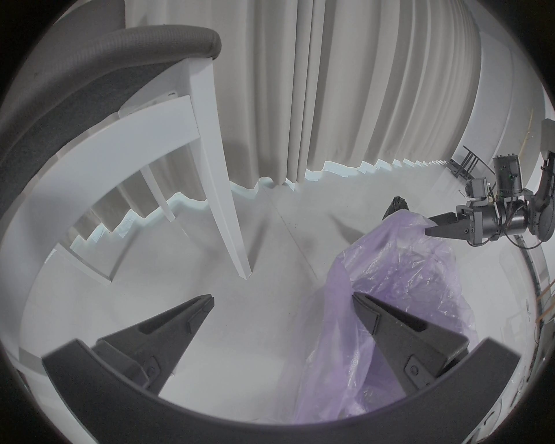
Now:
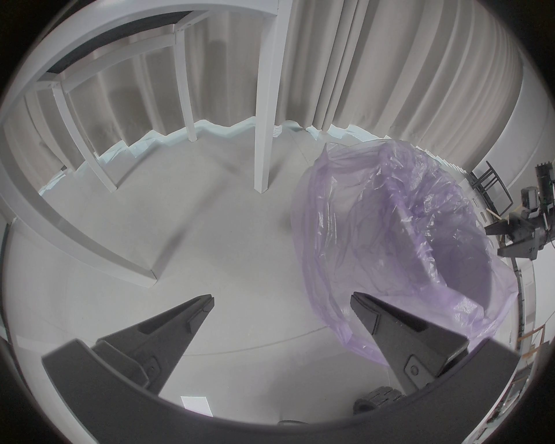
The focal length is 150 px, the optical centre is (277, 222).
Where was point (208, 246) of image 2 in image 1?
[209, 343]
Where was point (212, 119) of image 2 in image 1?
[185, 193]
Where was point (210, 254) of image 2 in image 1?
[213, 350]
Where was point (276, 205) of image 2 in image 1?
[263, 290]
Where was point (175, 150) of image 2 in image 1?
[156, 234]
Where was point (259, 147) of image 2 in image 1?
[233, 254]
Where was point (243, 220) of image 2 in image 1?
[235, 313]
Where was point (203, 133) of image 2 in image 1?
[180, 209]
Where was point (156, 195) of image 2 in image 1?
[149, 292]
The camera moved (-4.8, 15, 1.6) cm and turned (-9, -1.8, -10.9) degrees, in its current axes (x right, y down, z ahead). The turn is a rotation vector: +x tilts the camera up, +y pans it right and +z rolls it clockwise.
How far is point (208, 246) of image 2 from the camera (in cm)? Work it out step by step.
Same point in image 1: (209, 343)
Lens distortion: too large to triangulate
Estimated depth ≈ 29.7 cm
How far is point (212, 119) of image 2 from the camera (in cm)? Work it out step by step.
Same point in image 1: (185, 193)
Lens distortion: too large to triangulate
Estimated depth ≈ 50.2 cm
